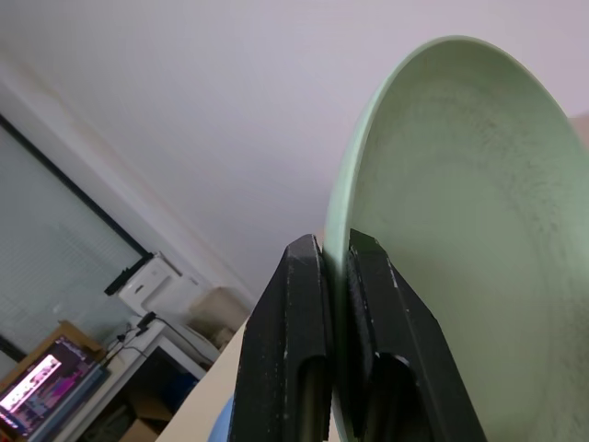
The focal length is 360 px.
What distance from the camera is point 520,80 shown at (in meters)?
0.161

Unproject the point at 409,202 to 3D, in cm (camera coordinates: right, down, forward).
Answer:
(4.2, -0.6, 12.7)

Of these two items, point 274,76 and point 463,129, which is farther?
point 274,76

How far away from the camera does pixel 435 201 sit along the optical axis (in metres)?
0.136

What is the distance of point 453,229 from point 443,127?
4.1cm

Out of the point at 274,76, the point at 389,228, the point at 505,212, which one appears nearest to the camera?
the point at 389,228

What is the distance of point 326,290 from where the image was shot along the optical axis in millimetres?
69

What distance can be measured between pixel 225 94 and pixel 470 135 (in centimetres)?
82.8

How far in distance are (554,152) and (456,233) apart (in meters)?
0.083

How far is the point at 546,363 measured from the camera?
0.151 m

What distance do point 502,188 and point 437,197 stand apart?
0.170 feet

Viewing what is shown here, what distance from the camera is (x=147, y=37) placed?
902 mm

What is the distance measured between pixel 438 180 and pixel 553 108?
8.5 cm

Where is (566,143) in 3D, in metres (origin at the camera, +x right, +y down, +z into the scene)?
(0.135, -0.038, 0.175)

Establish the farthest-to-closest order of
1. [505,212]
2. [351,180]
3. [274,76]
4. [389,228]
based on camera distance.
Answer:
[274,76] > [505,212] > [389,228] > [351,180]

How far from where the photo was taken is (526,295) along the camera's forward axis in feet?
0.527

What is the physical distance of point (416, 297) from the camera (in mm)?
67

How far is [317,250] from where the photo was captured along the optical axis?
7.9cm

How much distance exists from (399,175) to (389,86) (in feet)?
0.114

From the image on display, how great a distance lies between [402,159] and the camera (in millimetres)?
128

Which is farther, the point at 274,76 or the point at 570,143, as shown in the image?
the point at 274,76

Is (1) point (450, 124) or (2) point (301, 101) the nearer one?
(1) point (450, 124)

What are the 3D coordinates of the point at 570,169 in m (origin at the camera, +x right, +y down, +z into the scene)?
(0.137, -0.025, 0.176)
